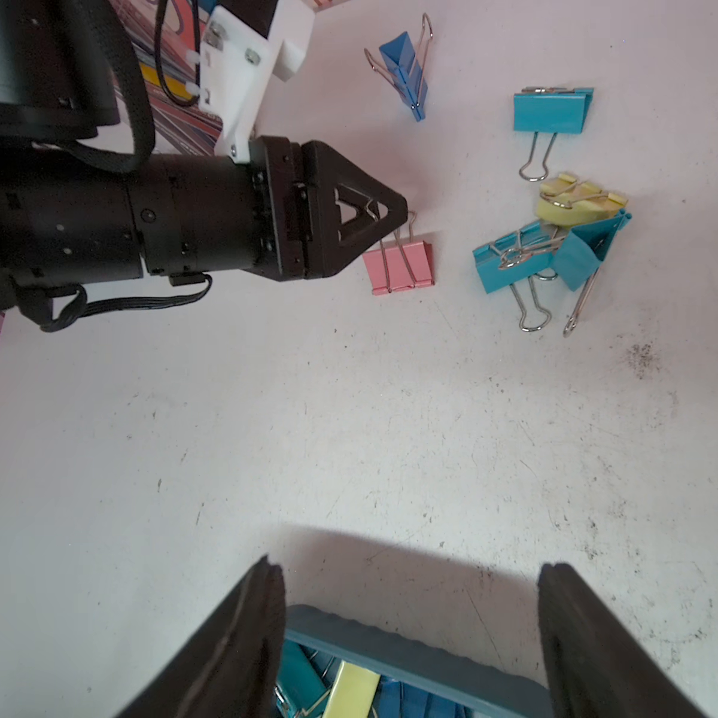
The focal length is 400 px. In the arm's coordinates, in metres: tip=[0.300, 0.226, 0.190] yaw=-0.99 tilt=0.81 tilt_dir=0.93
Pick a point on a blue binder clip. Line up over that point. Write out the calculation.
Blue binder clip: at (403, 70)
Where the gripper would land: (514, 523)
Gap right in the image ≈ -0.061 m
Gap up in the image ≈ 0.314 m
Image right, in the arm's axes = (cos(yaw), sin(yaw)) = (cos(-0.99), sin(-0.99)) = (0.549, -0.836)
Image up, in the arm's axes = (-sin(yaw), cos(yaw)) = (0.836, 0.549)
Move = gap right * image right + gap up * image up = -0.061 * (0.549, -0.836) + 0.314 * (0.836, 0.549) = (0.229, 0.223) m
New position = tip + move = (0.300, 0.226) + (0.229, 0.223) = (0.529, 0.449) m
Length of the move = sqrt(0.229^2 + 0.223^2) = 0.320 m
Lined up before moving (within 0.02 m)? 0.320 >= 0.02, so no
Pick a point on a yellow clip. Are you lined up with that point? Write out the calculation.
Yellow clip: at (575, 203)
Where the gripper would land: (514, 523)
Gap right in the image ≈ 0.054 m
Gap up in the image ≈ 0.194 m
Image right, in the arm's axes = (cos(yaw), sin(yaw)) = (cos(-0.99), sin(-0.99)) = (0.549, -0.836)
Image up, in the arm's axes = (-sin(yaw), cos(yaw)) = (0.836, 0.549)
Move = gap right * image right + gap up * image up = 0.054 * (0.549, -0.836) + 0.194 * (0.836, 0.549) = (0.192, 0.061) m
New position = tip + move = (0.300, 0.226) + (0.192, 0.061) = (0.492, 0.287) m
Length of the move = sqrt(0.192^2 + 0.061^2) = 0.201 m
Lined up (within 0.02 m)? 0.201 >= 0.02, so no
